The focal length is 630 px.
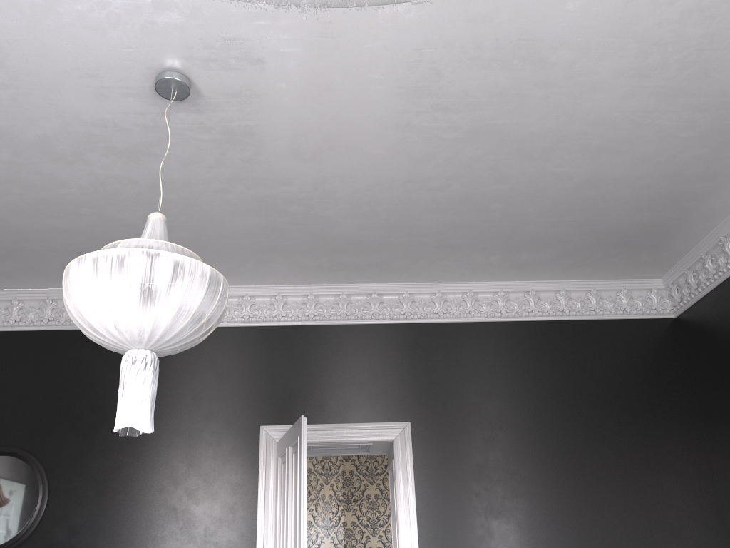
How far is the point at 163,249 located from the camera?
2.96m

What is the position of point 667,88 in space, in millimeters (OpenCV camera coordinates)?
(1874, -1224, 3913)

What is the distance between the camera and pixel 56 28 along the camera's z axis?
3324 millimetres

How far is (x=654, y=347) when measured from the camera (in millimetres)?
6328

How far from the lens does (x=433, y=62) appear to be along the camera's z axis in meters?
3.64

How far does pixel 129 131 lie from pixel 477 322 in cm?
376

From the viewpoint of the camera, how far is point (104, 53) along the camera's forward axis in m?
3.49

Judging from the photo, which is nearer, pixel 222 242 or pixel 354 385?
pixel 222 242

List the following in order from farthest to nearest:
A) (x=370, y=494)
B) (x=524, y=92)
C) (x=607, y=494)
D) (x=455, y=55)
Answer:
(x=370, y=494), (x=607, y=494), (x=524, y=92), (x=455, y=55)

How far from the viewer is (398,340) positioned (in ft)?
20.5

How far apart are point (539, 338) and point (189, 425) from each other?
11.4 feet

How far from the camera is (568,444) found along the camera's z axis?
589cm

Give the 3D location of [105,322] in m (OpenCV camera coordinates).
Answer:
(-1.16, 0.16, 2.83)

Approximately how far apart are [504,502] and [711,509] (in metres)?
1.88

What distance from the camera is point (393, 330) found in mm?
6299

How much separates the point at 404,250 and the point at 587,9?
9.09ft

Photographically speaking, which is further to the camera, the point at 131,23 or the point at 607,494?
the point at 607,494

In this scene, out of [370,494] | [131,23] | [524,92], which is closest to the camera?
[131,23]

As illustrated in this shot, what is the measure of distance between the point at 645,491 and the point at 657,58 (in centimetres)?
389

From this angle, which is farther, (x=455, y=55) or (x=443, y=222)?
(x=443, y=222)

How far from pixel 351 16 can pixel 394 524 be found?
464 cm

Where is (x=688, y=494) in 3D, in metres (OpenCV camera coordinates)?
(2.94, 1.89, 5.74)

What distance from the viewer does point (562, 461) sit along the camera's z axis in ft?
19.1
